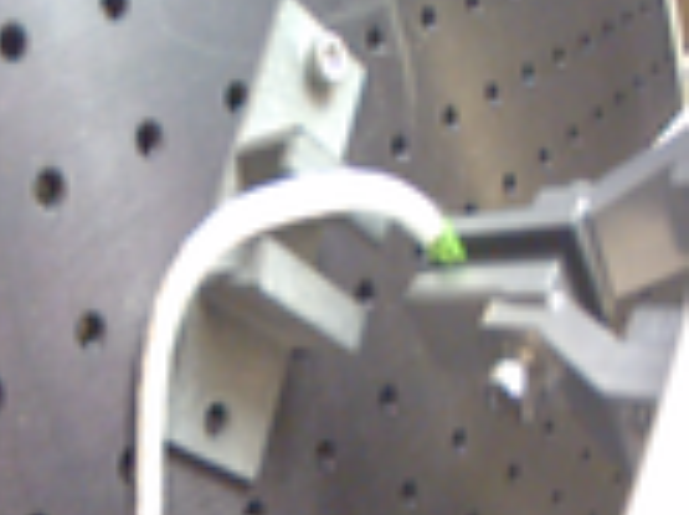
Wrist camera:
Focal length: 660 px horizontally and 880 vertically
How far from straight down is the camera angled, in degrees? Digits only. 40
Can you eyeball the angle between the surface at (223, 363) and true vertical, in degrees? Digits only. 90
